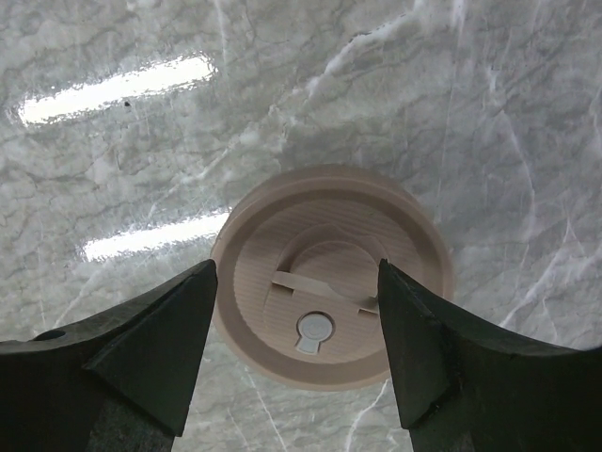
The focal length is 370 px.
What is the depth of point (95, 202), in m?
0.176
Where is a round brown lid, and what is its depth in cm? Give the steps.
Pixel: (302, 245)
Endpoints: (251, 365), (397, 185)
Size in the image = √((397 - 251)² + (365 - 185)²) = 232 px
True size ≈ 11.1 cm
Distance from the camera = focal length · true size / size in the image = 370 · 11.1 / 232 = 17.7 cm
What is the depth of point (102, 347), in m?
0.070
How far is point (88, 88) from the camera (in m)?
0.157
